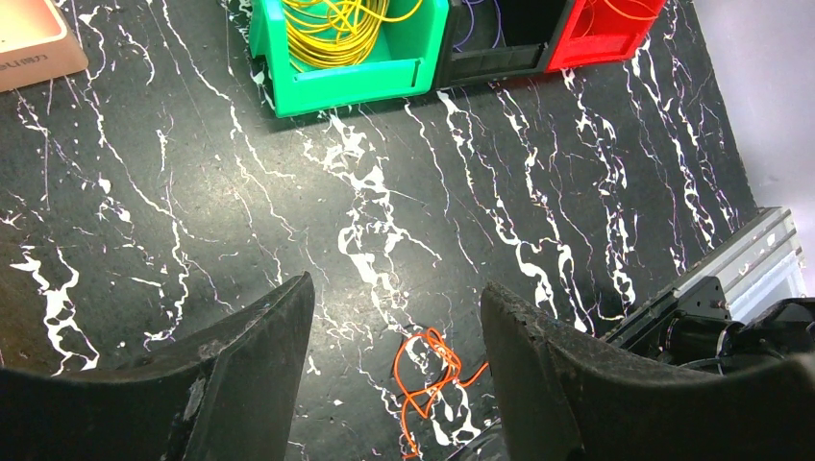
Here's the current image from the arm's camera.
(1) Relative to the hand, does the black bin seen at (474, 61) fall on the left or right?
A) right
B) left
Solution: A
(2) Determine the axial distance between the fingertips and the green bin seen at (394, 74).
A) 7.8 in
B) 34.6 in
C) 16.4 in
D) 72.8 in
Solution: A
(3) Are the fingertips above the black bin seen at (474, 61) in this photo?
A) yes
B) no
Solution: B
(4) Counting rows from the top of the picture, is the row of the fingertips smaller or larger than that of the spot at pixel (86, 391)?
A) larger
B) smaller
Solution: B
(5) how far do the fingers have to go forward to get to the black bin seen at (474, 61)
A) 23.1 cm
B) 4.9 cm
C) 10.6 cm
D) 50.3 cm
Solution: A
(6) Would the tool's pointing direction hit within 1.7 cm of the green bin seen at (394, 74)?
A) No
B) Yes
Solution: A
